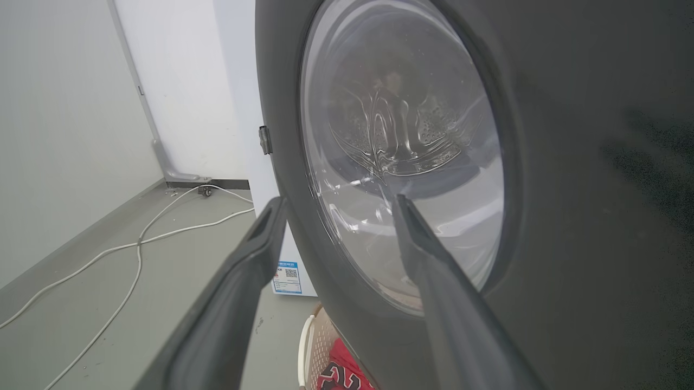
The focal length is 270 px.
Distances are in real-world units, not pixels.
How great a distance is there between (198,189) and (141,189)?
221mm

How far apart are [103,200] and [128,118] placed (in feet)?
1.100

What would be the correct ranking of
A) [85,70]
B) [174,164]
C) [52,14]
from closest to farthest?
[52,14], [85,70], [174,164]

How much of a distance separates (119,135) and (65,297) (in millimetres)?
591

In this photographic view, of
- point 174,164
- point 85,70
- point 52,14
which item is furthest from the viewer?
point 174,164

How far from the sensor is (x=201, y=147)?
1.180m

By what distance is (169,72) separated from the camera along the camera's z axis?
1.028 metres

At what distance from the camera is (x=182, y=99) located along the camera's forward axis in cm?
108.1

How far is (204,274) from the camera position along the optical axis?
80.2cm

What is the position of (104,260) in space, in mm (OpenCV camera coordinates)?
(-799, 247, 866)

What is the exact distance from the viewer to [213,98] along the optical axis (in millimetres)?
1062

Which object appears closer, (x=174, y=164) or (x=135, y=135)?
(x=135, y=135)

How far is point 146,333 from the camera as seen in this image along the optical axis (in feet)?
2.090

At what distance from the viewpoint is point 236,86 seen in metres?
0.436

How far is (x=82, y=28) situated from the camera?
0.829 meters

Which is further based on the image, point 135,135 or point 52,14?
point 135,135

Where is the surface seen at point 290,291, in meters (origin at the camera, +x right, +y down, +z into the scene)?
(-0.134, 0.266, 0.675)

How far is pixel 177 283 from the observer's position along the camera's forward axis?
77.7cm

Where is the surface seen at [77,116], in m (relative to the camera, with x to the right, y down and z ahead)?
(-0.883, -0.236, 0.848)

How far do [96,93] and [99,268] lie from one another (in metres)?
0.602

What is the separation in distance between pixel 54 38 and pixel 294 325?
1099 millimetres

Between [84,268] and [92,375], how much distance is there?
17.34 inches

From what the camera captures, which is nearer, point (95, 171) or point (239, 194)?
point (95, 171)
